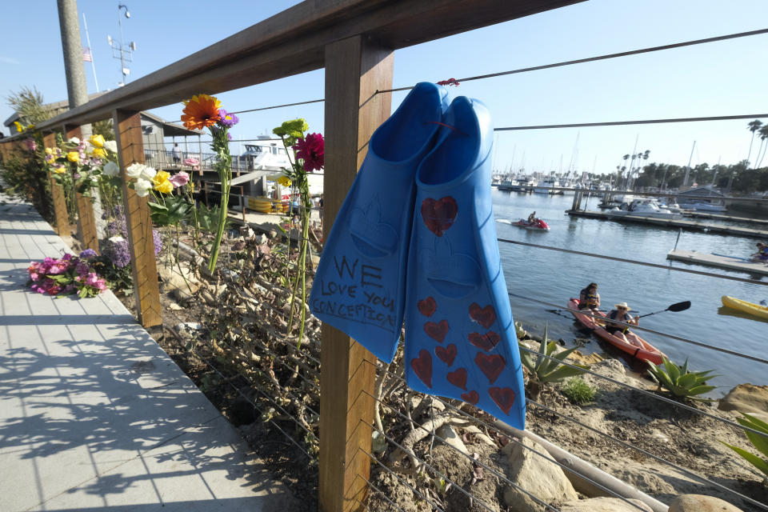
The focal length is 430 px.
How far is the green flower stem seen at (226, 189) from me, looking through this camera in metres? Round it. In camera coordinates, the green flower stem seen at (226, 189) has a depth of 1.3m.
narrower than 0.07m, the blue swim fin seen at (460, 276)? Return a boolean. False
I'm curious how long the green flower stem seen at (226, 189) is. Use metres. Round it. The physical length of the green flower stem seen at (226, 189) comes to roughly 0.4m.
Need the closer of the flower bouquet seen at (66, 276) and the wooden fence post seen at (138, 221) to the camera. Of the flower bouquet seen at (66, 276) and the wooden fence post seen at (138, 221), nearest the camera position is the wooden fence post.
Could you tell me whether the flower bouquet seen at (66, 276) would fit into a gap 0.47m wide? Return a boolean. True
how long the blue swim fin seen at (460, 276) in real life
Use metres. Round it. The longest visible dimension of the blue swim fin seen at (460, 276) is 0.5m.
